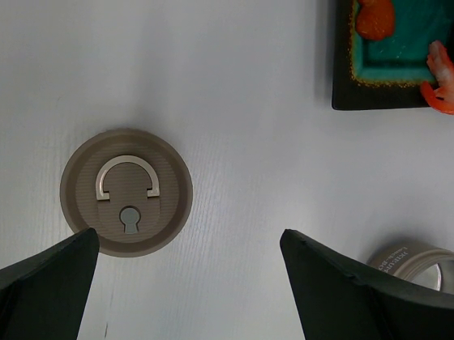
(1) If this photo were rotated 180 degrees, would the shrimp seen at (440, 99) end up to the left or right of the grey-brown lid?
Solution: left
(2) If the picture were rotated 90 degrees to the left, would the shrimp sit above or below the grey-brown lid?
Solution: above
